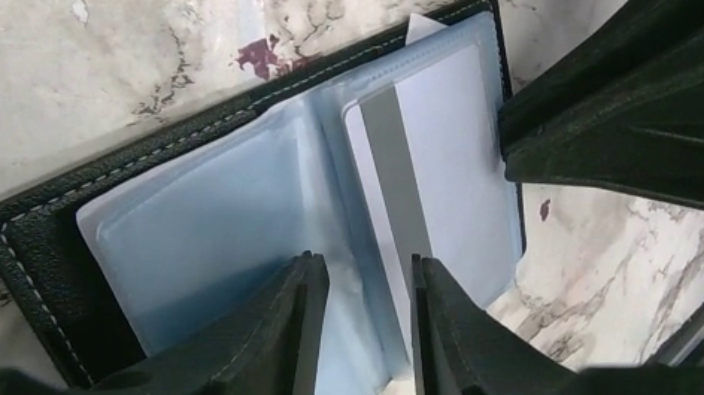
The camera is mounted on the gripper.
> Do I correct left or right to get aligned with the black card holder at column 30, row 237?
That's left.
